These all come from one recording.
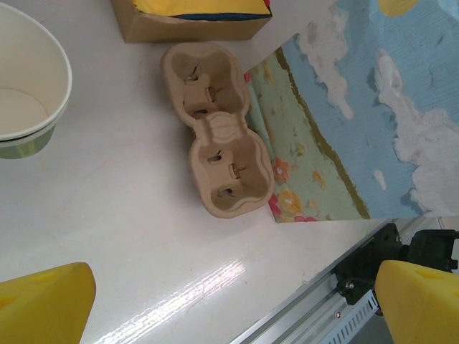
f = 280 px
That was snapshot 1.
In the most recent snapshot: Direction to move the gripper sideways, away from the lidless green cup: right.
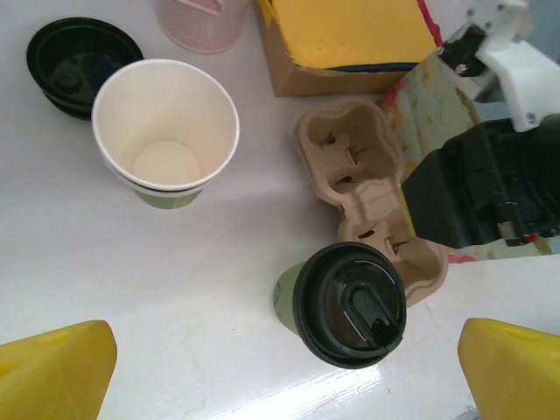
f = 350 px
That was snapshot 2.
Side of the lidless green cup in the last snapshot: left.
